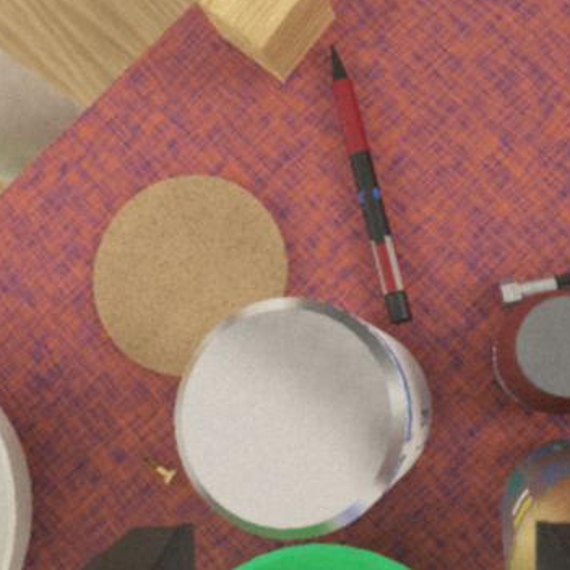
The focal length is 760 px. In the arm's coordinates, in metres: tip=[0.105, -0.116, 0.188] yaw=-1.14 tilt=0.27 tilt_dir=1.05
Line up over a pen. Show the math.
Pen: pixel (369, 194)
Where the gripper would land: (444, 449)
Error right in the image ≈ -0.030 m
Error up in the image ≈ 0.113 m
Image right, in the arm's axes = (cos(yaw), sin(yaw)) = (cos(-1.14), sin(-1.14)) = (0.418, -0.909)
Image up, in the arm's axes = (-sin(yaw), cos(yaw)) = (0.909, 0.418)
Move = error right × image right + error up × image up = -0.030 × (0.418, -0.909) + 0.113 × (0.909, 0.418) = (0.090, 0.075) m
Goal = tip + move = (0.105, -0.116) + (0.090, 0.075) = (0.195, -0.041) m
Distance to move = √(0.090² + 0.075²) = 0.117 m
Lined up to begin with (within 0.02 m)? 0.117 ≥ 0.02, so no
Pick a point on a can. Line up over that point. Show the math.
Can: pixel (299, 418)
Where the gripper would land: (444, 449)
Error right in the image ≈ -0.037 m
Error up in the image ≈ 0.017 m
Image right, in the arm's axes = (cos(yaw), sin(yaw)) = (cos(-1.14), sin(-1.14)) = (0.418, -0.909)
Image up, in the arm's axes = (-sin(yaw), cos(yaw)) = (0.909, 0.418)
Move = error right × image right + error up × image up = -0.037 × (0.418, -0.909) + 0.017 × (0.909, 0.418) = (0.000, 0.041) m
Goal = tip + move = (0.105, -0.116) + (0.000, 0.041) = (0.105, -0.075) m
Distance to move = √(0.000² + 0.041²) = 0.041 m
Lined up to begin with (within 0.02 m)? 0.041 ≥ 0.02, so no
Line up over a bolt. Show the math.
Bolt: pixel (557, 281)
Where the gripper would land: (444, 449)
Error right in the image ≈ 0.051 m
Error up in the image ≈ 0.069 m
Image right, in the arm's axes = (cos(yaw), sin(yaw)) = (cos(-1.14), sin(-1.14)) = (0.418, -0.909)
Image up, in the arm's axes = (-sin(yaw), cos(yaw)) = (0.909, 0.418)
Move = error right × image right + error up × image up = 0.051 × (0.418, -0.909) + 0.069 × (0.909, 0.418) = (0.084, -0.018) m
Goal = tip + move = (0.105, -0.116) + (0.084, -0.018) = (0.189, -0.134) m
Distance to move = √(0.084² + (-0.018)²) = 0.086 m
Lined up to begin with (within 0.02 m)? 0.086 ≥ 0.02, so no
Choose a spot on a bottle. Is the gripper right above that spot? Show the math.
Bottle: pixel (557, 353)
Where the gripper would land: (444, 449)
Error right in the image ≈ 0.040 m
Error up in the image ≈ 0.035 m
Image right, in the arm's axes = (cos(yaw), sin(yaw)) = (cos(-1.14), sin(-1.14)) = (0.418, -0.909)
Image up, in the arm's axes = (-sin(yaw), cos(yaw)) = (0.909, 0.418)
Move = error right × image right + error up × image up = 0.040 × (0.418, -0.909) + 0.035 × (0.909, 0.418) = (0.049, -0.022) m
Goal = tip + move = (0.105, -0.116) + (0.049, -0.022) = (0.154, -0.138) m
Distance to move = √(0.049² + (-0.022)²) = 0.054 m
Lined up (within 0.02 m)? 0.054 ≥ 0.02, so no
